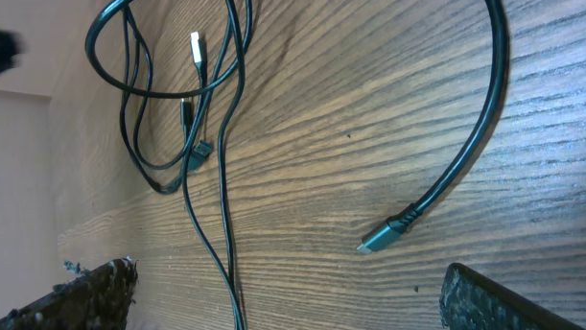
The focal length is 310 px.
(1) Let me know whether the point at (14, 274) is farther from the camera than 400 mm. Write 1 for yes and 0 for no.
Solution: 1
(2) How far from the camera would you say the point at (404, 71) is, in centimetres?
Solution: About 15.7 cm
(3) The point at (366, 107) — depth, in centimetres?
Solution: About 17.2 cm
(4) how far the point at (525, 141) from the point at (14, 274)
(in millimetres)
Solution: About 1060 mm
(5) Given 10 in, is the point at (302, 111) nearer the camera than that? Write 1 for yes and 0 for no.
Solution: 1
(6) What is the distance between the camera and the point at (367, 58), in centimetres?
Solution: About 17.1 cm
